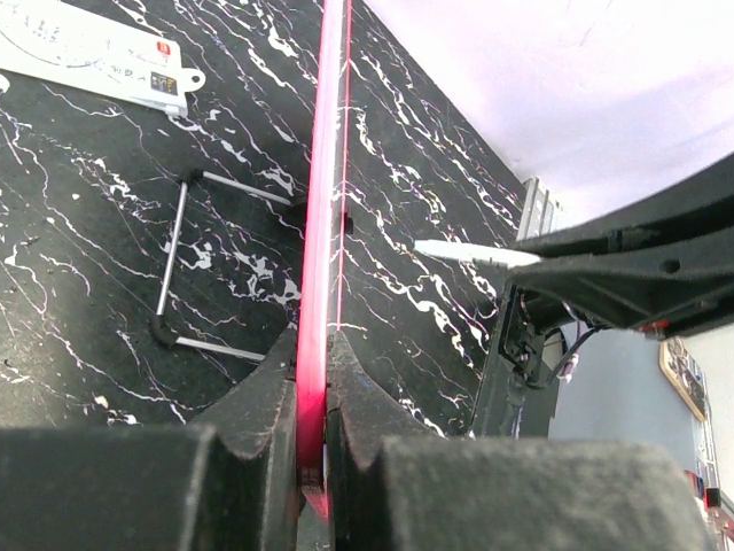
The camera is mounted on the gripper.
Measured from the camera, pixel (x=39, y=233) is 31.0 centimeters away.
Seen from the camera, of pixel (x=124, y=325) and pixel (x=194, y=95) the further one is pixel (x=194, y=95).
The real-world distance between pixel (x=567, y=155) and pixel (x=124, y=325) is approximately 73.1 centimeters.
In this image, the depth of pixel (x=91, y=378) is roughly 30.0 centimeters.
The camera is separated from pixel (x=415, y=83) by 72.9 centimeters.
